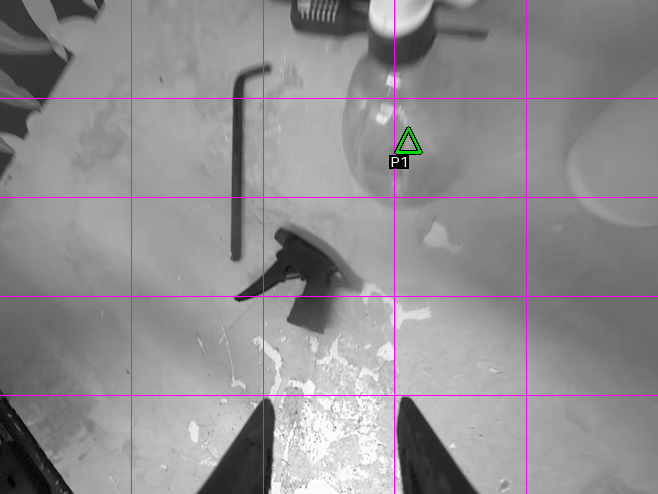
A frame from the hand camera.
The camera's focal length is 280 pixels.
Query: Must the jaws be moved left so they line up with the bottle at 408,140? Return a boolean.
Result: false
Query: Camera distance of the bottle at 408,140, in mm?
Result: 168
